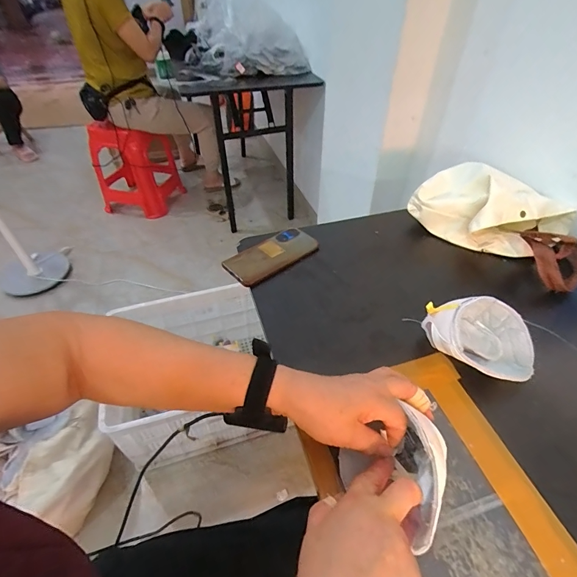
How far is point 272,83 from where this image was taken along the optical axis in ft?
4.923

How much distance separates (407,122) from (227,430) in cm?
107.4

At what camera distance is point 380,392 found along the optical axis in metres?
0.351

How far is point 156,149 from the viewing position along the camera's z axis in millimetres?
2393

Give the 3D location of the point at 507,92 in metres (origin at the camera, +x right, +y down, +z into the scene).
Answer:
(0.482, -0.433, 0.772)

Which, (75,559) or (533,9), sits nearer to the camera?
(75,559)

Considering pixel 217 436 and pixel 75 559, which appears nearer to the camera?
pixel 75 559

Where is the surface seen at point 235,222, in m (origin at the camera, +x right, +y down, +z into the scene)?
(-0.305, -0.375, 2.003)

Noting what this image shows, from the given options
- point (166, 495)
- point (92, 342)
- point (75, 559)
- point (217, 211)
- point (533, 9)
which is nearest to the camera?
point (75, 559)

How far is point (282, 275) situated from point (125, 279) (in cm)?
141.8

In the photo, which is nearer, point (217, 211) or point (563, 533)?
point (563, 533)

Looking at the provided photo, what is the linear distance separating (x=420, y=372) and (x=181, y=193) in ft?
6.957

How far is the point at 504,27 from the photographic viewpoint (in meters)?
0.739

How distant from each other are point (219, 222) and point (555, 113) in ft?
5.400

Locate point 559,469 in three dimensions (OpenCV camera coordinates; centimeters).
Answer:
(28.9, 19.3, 37.3)

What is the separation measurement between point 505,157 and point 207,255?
54.67 inches

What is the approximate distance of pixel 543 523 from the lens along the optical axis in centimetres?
32.9

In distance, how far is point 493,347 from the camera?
18.14 inches

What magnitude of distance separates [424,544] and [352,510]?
8.1 centimetres

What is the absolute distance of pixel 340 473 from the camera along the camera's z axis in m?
0.363

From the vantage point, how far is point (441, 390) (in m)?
0.435

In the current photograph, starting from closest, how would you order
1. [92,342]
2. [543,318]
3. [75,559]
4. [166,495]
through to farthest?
[75,559] < [92,342] < [543,318] < [166,495]

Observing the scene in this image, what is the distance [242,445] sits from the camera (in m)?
1.142
